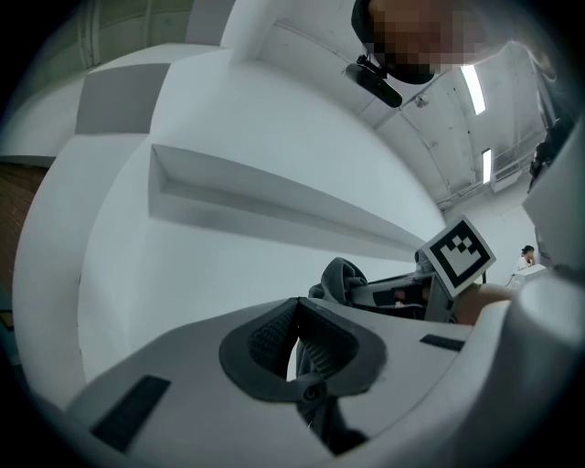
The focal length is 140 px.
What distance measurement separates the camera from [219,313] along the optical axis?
0.315 m

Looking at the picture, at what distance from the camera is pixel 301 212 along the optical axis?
0.548 metres

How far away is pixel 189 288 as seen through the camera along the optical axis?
30.2cm

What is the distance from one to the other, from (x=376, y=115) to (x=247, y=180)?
200.0cm

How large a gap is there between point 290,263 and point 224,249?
8.44 inches

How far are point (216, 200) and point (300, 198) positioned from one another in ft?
0.930

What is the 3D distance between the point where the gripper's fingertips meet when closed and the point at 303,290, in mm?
368

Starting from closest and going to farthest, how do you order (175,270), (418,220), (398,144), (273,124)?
(175,270), (273,124), (418,220), (398,144)

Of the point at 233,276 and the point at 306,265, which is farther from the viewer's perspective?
the point at 306,265

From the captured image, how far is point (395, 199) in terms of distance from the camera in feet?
2.528

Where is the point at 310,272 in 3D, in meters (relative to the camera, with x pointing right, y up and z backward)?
(0.059, -0.149, -0.480)

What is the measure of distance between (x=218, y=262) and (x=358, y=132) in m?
1.340

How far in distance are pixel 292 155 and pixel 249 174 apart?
162 millimetres

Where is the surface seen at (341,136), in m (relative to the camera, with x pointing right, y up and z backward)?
(0.287, 0.571, -0.713)

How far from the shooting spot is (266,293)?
389 millimetres

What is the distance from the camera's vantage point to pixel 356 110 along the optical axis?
1.268 metres

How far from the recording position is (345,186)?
0.515m

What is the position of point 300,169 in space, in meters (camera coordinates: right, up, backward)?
(0.021, 0.200, -0.424)

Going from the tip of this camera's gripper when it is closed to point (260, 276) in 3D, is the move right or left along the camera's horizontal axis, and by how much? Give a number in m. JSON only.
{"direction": "left", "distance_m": 0.107}

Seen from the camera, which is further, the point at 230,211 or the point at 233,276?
the point at 230,211

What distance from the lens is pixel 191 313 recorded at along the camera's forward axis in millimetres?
281

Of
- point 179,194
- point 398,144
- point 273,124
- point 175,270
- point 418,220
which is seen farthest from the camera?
point 398,144

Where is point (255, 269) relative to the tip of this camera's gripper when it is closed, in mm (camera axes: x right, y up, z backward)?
(-123, -61, -291)

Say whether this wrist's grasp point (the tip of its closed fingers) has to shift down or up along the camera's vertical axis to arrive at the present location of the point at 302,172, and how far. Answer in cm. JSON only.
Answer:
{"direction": "up", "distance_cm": 24.3}

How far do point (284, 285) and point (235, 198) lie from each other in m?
0.332

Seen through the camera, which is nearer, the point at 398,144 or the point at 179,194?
the point at 179,194

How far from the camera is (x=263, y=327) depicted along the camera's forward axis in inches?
2.48
